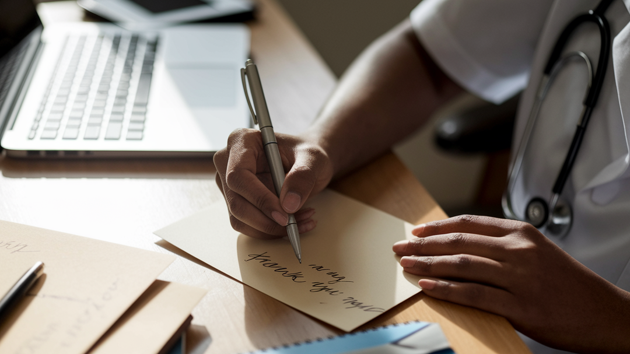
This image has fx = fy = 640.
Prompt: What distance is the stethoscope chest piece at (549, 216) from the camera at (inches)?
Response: 19.1

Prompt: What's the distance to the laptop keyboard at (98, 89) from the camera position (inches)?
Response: 20.7

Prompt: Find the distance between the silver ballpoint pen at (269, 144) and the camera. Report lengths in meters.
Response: 0.415

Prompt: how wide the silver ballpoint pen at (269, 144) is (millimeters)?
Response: 9

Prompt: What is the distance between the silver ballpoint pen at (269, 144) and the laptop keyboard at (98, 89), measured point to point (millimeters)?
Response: 192

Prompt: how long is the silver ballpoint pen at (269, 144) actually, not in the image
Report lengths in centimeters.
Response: 13.5

